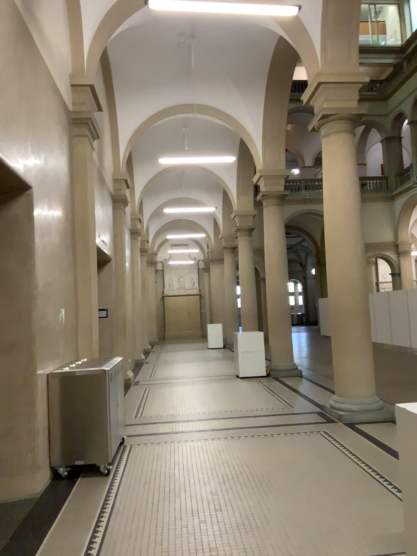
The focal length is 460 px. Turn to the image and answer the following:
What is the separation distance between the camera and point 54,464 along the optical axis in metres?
4.33

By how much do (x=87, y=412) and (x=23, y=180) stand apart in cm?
223

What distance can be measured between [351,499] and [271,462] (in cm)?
101

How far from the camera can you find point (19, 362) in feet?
13.4

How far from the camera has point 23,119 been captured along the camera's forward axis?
3.92m

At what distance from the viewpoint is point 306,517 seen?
3.31 metres

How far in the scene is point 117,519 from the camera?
3.44 m

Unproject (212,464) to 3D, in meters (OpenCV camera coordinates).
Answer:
(0.03, 1.80, 4.42)

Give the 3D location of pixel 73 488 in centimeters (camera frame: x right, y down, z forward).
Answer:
(-118, 185, 403)

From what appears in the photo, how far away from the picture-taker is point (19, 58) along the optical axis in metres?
3.86

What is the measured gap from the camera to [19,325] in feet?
13.3

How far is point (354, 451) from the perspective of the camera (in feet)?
15.2

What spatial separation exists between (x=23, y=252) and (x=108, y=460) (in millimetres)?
2175

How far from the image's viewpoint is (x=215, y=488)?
3871 millimetres

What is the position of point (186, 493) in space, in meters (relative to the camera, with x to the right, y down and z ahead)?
(-0.19, 1.79, 3.82)
